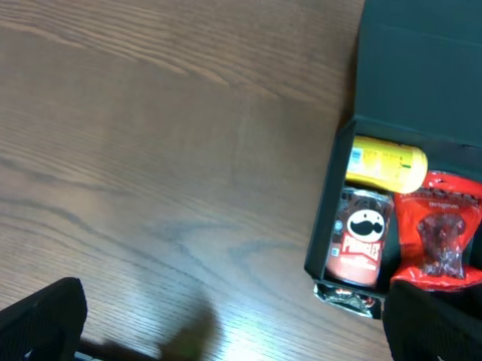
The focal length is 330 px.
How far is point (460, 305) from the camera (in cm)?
39.5
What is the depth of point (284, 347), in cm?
41.1
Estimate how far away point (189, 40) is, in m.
0.46
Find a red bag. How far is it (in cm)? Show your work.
Location: (442, 211)
Edges: (444, 172), (444, 290)
Size in the image = 290 - 172 = 118 px
Physical size: about 14.1 cm
Distance from the camera = focal length * physical size / size in the image = 330 * 14.1 / 118 = 39.4 cm
